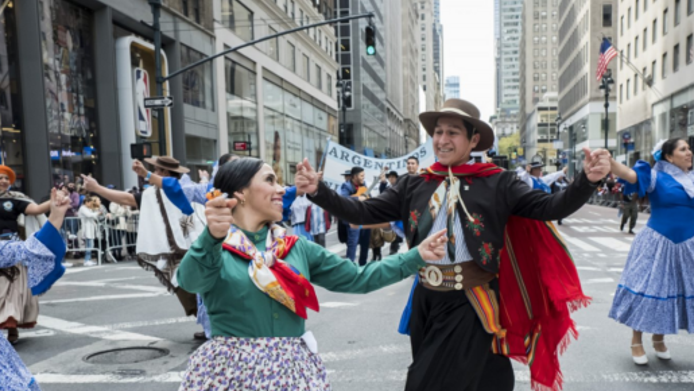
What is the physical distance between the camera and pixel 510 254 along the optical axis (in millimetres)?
3765

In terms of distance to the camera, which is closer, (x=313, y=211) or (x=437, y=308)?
(x=437, y=308)

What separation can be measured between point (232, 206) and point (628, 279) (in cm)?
440

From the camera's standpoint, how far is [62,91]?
2201 cm

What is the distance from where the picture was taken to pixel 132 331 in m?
7.79

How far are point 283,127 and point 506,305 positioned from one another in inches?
1536

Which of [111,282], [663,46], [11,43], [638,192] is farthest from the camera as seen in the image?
[663,46]

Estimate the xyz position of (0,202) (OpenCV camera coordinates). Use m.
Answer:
(-3.70, 0.09, 7.13)

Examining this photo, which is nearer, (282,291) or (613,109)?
(282,291)

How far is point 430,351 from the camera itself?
133 inches

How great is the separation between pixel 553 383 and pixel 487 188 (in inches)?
52.9

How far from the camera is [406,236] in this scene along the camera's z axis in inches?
157

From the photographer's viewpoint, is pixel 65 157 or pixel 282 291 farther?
pixel 65 157

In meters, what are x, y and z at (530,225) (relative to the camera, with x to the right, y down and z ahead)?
(1.14, 0.19, 3.81)

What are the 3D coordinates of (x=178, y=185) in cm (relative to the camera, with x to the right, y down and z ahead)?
(-172, -10, 669)

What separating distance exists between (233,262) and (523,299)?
1.96 meters

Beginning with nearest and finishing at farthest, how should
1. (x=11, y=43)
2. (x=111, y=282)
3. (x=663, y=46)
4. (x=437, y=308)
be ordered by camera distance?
1. (x=437, y=308)
2. (x=111, y=282)
3. (x=11, y=43)
4. (x=663, y=46)

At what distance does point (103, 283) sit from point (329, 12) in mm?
52086

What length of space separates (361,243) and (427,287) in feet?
31.0

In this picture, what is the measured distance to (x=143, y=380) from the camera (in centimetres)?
568

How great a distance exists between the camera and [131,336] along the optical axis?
7.50m

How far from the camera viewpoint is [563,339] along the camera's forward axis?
12.8ft

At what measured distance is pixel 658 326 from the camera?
5.30m
